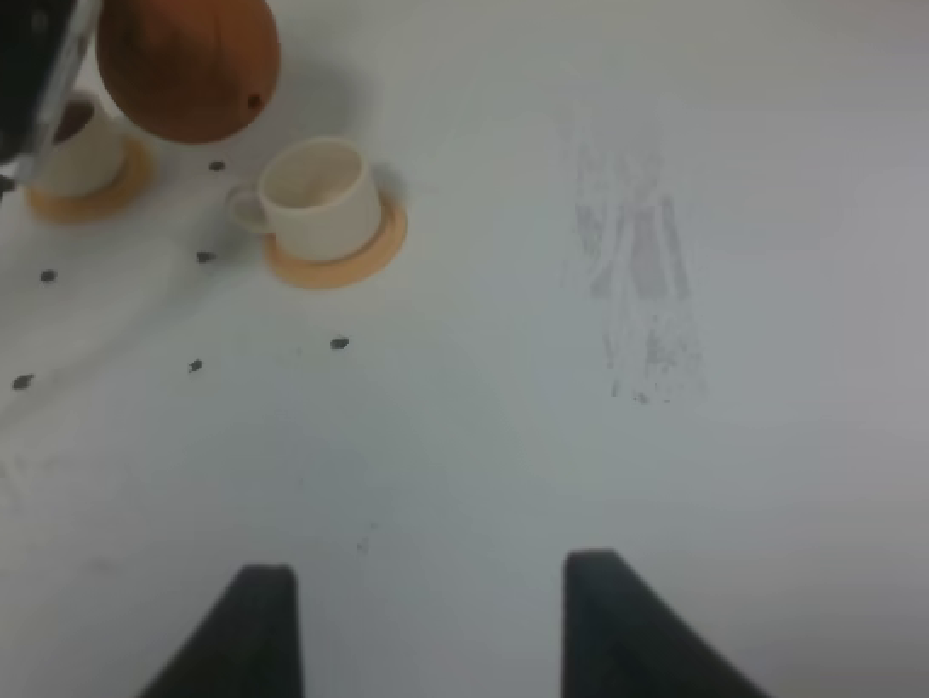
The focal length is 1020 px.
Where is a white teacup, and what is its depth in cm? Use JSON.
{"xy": [313, 198], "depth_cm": 52.1}
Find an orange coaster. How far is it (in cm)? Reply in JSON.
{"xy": [353, 269], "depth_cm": 50.1}
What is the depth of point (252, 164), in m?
0.579
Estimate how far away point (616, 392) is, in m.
0.427
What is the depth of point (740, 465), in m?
0.393
